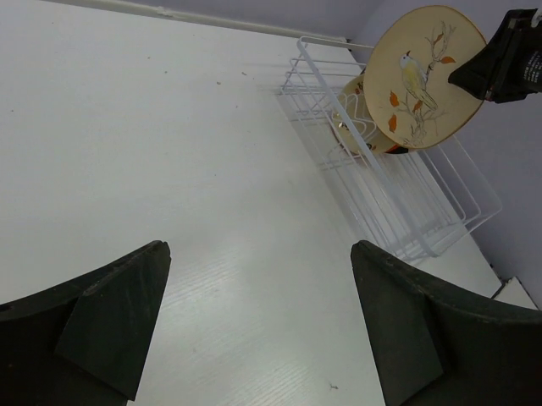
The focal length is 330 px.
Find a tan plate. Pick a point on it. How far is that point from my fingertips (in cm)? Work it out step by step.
Where the fingertips would meet: at (260, 244), depth ~ 14.9 cm
Tan plate: at (415, 106), depth ~ 51.6 cm
Forward = object depth - fingertip depth = 51.6 - 14.9 = 36.7 cm
Right of the fingertips ~ 22.8 cm
Down from the fingertips ~ -17.6 cm
Total distance = sqrt(forward**2 + right**2 + down**2) = sqrt(36.7**2 + 22.8**2 + (-17.6)**2) = 46.7 cm
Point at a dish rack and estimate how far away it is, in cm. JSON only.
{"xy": [428, 199], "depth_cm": 72.4}
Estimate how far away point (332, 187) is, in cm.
57.5
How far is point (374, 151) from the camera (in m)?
0.598
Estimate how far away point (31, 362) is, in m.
0.066
